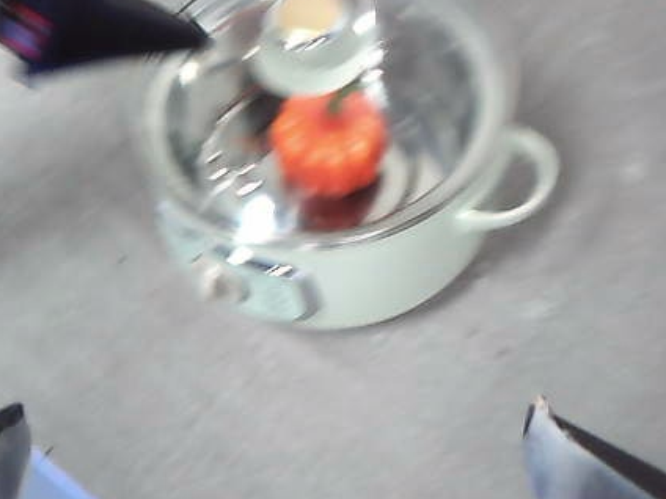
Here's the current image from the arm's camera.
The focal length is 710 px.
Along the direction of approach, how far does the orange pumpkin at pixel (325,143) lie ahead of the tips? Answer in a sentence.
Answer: In the gripper's forward direction, the gap from the tips to the orange pumpkin at pixel (325,143) measures 35.6 cm.
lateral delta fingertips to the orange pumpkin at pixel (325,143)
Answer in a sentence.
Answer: Measured sideways from the fingers, the position of the orange pumpkin at pixel (325,143) is 3.2 cm to the right.
